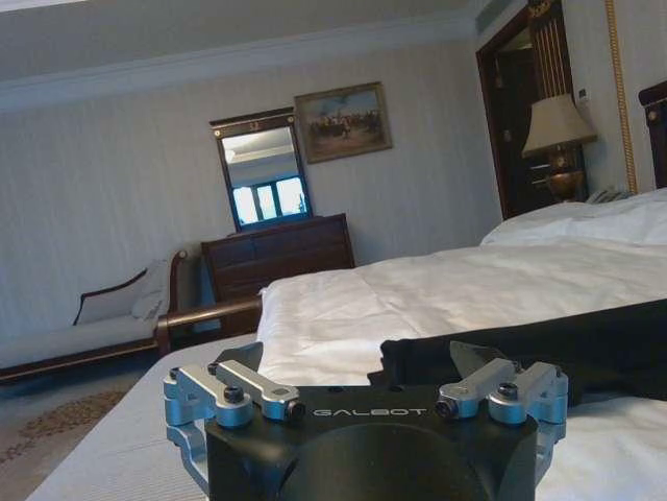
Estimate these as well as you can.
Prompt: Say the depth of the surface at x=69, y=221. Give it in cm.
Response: 351.7 centimeters

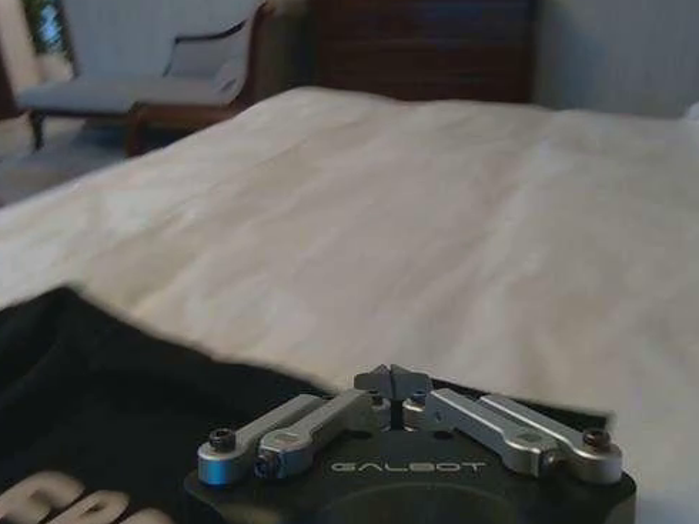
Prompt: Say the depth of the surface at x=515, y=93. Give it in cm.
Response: 265.0 centimeters

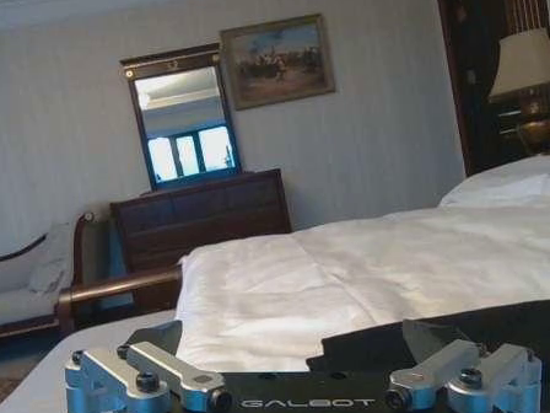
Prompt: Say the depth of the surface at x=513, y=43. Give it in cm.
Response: 258.8 centimeters

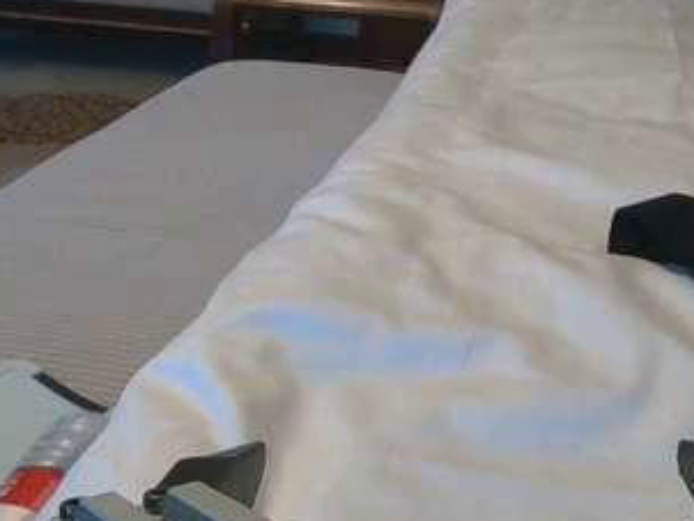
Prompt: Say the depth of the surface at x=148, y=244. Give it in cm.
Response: 97.8 centimeters

